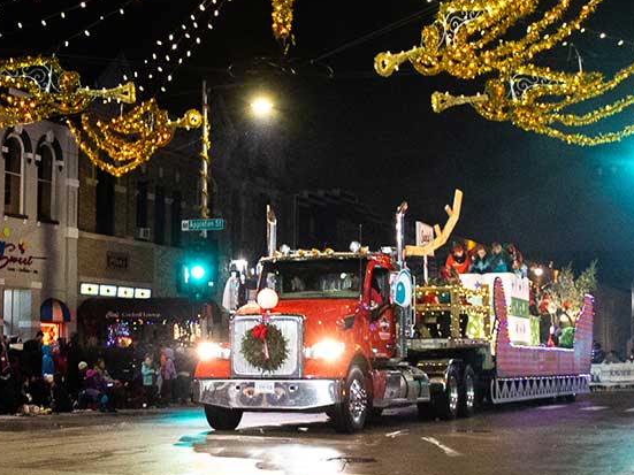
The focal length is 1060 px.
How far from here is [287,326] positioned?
678 inches

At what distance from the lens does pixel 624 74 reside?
16136mm

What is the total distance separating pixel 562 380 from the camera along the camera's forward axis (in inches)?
1158

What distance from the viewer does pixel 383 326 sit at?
19.1 m

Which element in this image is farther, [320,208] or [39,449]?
[320,208]

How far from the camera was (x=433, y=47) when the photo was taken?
16.0 m

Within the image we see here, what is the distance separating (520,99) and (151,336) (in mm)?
19422

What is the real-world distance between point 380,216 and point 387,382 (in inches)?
1513

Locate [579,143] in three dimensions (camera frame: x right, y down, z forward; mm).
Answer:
(4628, -1663, 19108)

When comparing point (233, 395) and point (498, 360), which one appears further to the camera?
point (498, 360)

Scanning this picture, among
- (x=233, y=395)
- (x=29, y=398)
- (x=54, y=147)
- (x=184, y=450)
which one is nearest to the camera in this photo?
(x=184, y=450)

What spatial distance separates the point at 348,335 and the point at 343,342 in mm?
220

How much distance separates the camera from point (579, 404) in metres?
29.2

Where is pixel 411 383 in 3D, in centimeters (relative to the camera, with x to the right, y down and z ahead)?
(171, 267, 1938)

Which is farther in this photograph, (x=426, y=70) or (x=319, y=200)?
(x=319, y=200)

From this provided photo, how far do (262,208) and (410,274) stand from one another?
27.3 m

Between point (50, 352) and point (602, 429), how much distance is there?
40.1ft

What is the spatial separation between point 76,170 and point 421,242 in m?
14.5

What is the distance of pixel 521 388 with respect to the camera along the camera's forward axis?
25843 millimetres

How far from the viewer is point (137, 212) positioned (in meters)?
37.6

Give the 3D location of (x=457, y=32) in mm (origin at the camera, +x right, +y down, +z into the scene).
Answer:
(2058, -3016, 15861)

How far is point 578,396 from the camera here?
35382mm

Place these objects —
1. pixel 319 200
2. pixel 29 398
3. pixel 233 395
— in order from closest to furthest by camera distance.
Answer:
1. pixel 233 395
2. pixel 29 398
3. pixel 319 200
